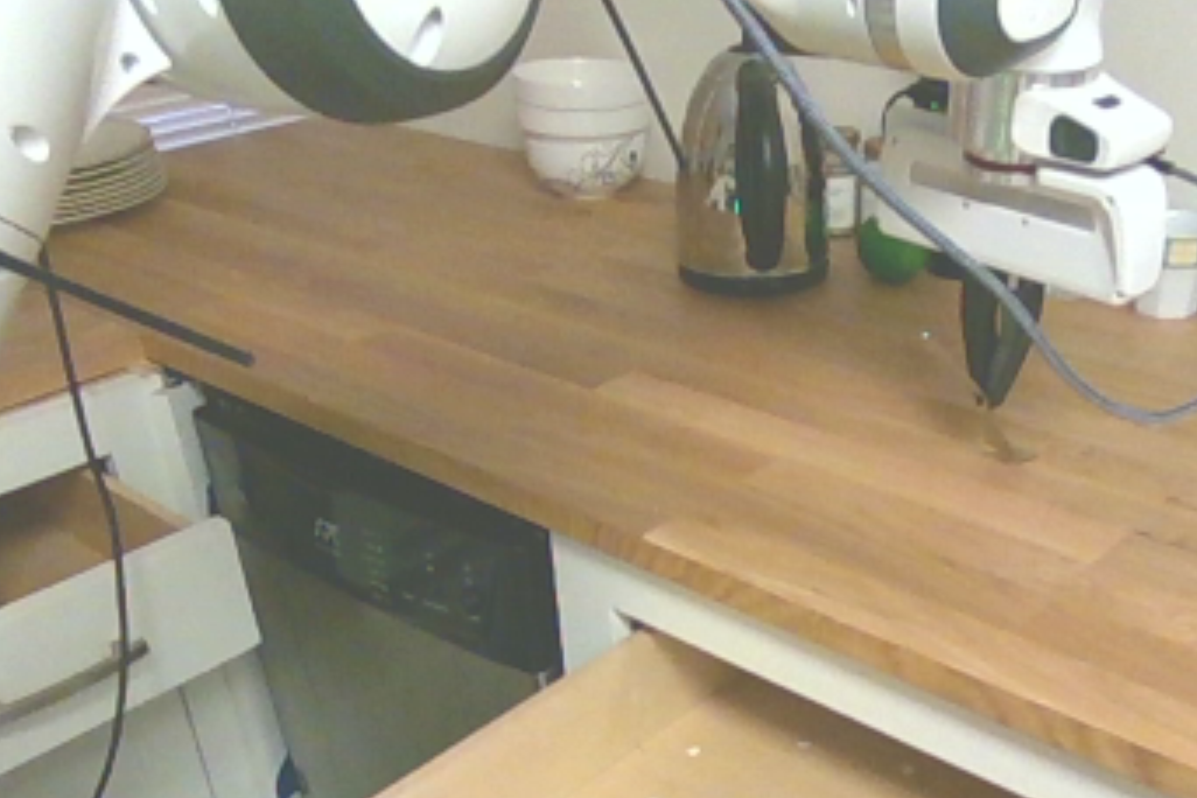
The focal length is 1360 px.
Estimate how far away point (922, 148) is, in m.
0.849
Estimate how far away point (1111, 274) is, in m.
0.783
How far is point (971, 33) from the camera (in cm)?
67.2
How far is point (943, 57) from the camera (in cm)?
68.4
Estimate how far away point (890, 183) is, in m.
0.878
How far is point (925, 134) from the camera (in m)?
0.843
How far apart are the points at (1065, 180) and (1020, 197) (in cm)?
4.6
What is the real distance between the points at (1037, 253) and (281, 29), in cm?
54.3
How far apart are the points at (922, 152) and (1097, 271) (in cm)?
14.3
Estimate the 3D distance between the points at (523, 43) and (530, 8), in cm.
1.0
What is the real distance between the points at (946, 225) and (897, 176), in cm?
4.8
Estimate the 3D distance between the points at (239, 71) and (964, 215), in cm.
53.4
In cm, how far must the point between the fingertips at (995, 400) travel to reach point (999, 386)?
2.3
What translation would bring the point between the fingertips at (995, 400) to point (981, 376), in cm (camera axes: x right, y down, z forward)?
-1.2, -1.4, -1.4
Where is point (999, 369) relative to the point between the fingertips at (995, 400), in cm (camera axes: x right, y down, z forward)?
-0.3, -1.6, -2.8
